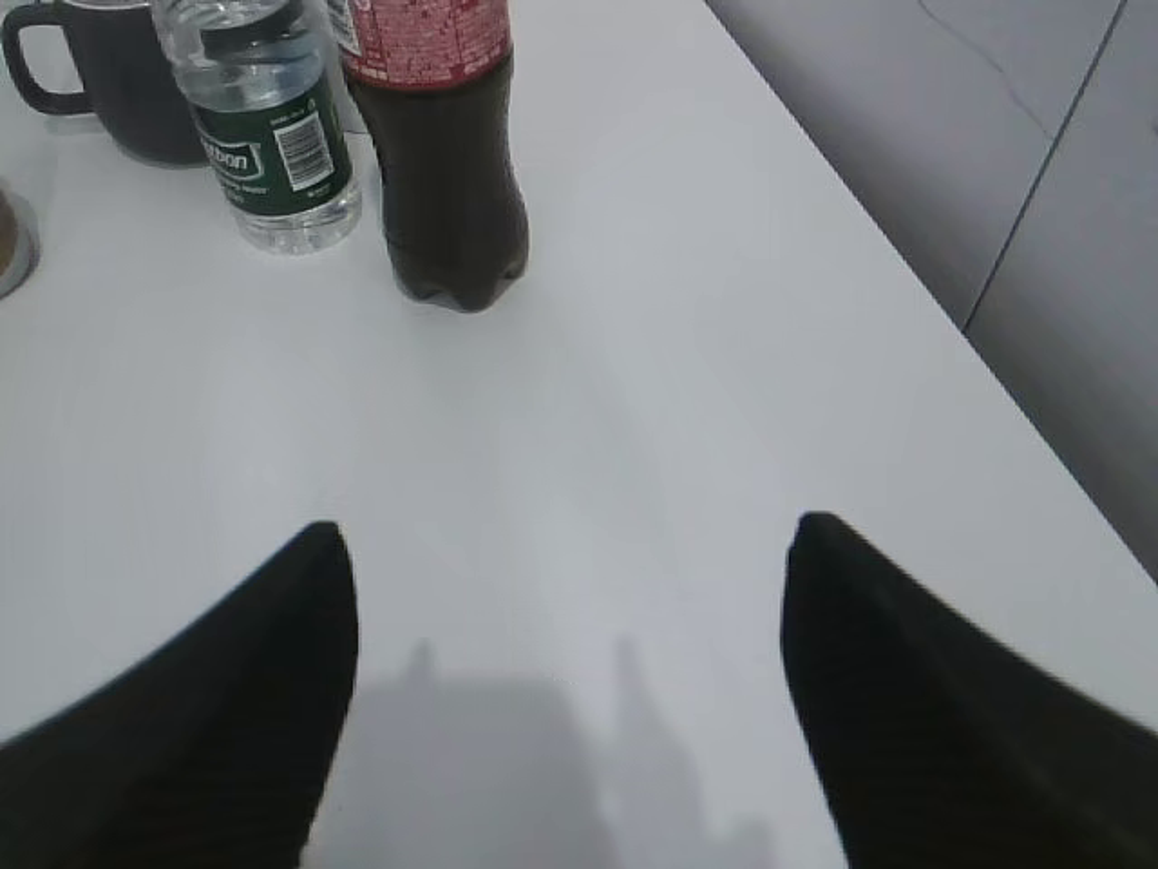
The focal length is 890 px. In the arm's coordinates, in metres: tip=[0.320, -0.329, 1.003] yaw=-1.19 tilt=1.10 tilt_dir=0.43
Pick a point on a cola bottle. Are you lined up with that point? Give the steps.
Cola bottle: at (436, 143)
Going straight down, the gripper lands at: (614, 852)
Error right in the picture ≈ -0.050 m
Error up in the picture ≈ 0.204 m
Picture right, in the arm's axes = (cos(yaw), sin(yaw)) = (cos(-1.19), sin(-1.19)) = (0.372, -0.928)
Picture up, in the arm's axes = (-sin(yaw), cos(yaw)) = (0.928, 0.372)
Move = error right × picture right + error up × picture up = -0.050 × (0.372, -0.928) + 0.204 × (0.928, 0.372) = (0.171, 0.122) m
Target = tip + move = (0.320, -0.329) + (0.171, 0.122) = (0.491, -0.207) m
Length of the move = √(0.171² + 0.122²) = 0.210 m
Lined up (within 0.02 m)? 0.210 ≥ 0.02, so no
